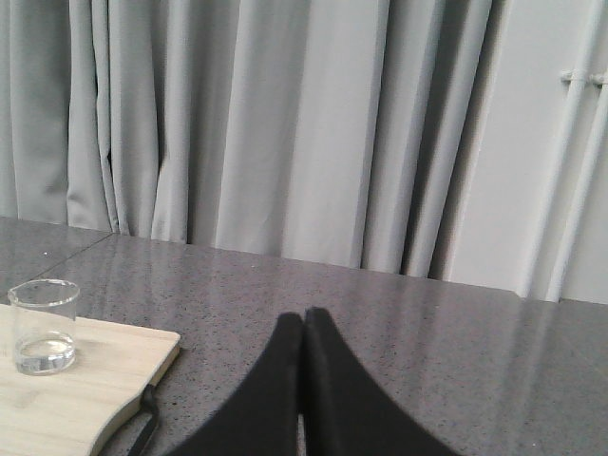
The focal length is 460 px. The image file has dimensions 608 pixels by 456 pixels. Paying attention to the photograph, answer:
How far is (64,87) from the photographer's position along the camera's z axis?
78.4cm

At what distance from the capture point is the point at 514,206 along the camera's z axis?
0.749 m

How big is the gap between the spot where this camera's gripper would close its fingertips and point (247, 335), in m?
0.406

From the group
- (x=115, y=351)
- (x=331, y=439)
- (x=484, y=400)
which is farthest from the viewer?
(x=484, y=400)

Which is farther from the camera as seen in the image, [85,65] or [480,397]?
[85,65]

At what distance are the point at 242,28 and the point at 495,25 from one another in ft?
1.236

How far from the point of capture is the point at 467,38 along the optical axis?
69.6 centimetres

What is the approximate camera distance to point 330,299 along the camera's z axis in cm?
63.8

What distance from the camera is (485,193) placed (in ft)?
2.453

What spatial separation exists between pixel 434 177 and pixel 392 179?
67 millimetres

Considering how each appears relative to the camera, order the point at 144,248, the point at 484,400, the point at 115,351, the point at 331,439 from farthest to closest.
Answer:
the point at 144,248 → the point at 484,400 → the point at 115,351 → the point at 331,439

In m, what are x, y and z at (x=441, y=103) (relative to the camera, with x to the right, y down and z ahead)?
(0.211, -0.182, 0.737)

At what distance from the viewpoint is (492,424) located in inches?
16.27

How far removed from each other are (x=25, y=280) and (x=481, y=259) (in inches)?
26.13

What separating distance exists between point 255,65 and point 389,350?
1.525 ft

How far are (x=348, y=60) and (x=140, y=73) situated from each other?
1.072 ft

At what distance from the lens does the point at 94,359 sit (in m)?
0.392

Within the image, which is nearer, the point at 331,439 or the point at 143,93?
the point at 331,439

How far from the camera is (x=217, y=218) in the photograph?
31.35 inches

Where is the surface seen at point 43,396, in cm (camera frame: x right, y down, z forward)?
(-19.0, 12.8, 33.7)

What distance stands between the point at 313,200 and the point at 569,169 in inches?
15.77

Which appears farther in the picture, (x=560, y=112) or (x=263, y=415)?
(x=560, y=112)

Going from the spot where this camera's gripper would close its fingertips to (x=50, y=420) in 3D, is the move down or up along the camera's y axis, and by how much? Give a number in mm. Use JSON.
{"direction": "down", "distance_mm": 104}

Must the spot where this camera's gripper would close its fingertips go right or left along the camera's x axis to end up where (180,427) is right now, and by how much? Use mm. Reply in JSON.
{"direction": "left", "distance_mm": 96}

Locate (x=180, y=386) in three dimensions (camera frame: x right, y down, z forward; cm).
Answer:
(-11.0, 14.5, 40.3)

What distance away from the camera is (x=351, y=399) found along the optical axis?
7.7cm

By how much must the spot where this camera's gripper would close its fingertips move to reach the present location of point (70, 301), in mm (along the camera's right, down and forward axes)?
(-184, 33, 247)
